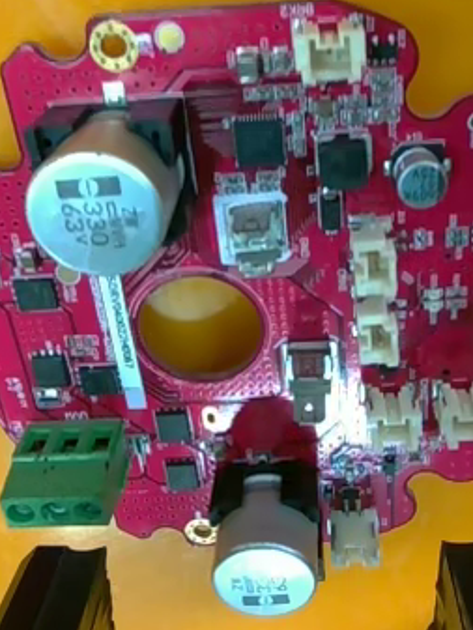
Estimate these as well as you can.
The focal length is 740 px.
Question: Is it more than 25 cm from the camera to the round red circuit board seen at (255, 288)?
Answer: no

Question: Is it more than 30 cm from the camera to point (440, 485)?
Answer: no

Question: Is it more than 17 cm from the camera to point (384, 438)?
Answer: no

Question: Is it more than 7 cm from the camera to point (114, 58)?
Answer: yes

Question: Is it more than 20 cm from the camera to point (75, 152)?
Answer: no

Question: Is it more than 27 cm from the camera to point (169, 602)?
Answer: no

